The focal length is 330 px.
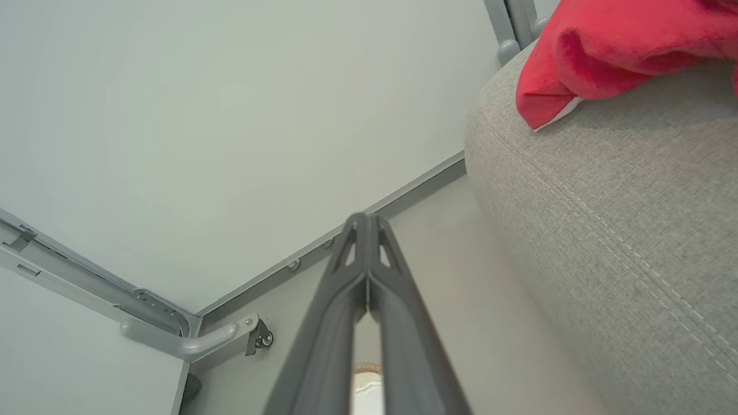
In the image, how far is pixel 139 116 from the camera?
21.86 inches

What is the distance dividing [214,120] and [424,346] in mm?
626

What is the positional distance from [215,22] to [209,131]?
0.621 feet

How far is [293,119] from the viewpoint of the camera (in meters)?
0.612

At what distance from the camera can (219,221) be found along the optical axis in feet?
2.350

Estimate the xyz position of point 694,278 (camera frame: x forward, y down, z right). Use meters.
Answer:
(0.164, 0.035, 0.160)

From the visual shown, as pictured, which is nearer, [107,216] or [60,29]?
[60,29]

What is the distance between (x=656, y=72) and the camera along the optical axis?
189 mm

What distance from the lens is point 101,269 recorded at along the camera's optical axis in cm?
73.1

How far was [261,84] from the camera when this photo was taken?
0.564 metres

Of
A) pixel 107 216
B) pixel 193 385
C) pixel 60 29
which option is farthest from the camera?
pixel 193 385

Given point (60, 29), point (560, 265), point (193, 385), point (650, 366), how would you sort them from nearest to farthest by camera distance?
point (650, 366) < point (560, 265) < point (60, 29) < point (193, 385)

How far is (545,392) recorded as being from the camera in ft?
1.471

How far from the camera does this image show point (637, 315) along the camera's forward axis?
7.37 inches

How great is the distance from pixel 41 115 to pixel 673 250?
81.0cm

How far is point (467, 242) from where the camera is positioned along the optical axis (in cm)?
66.0

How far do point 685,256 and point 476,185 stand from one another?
0.230 metres

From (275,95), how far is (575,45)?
0.489 m

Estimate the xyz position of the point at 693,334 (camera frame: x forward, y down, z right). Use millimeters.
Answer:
(161, 61, 156)

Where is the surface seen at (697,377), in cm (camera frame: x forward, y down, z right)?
(15.9, 8.1, 15.7)

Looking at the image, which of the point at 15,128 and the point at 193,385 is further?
the point at 193,385

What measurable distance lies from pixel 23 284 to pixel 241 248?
0.392 meters
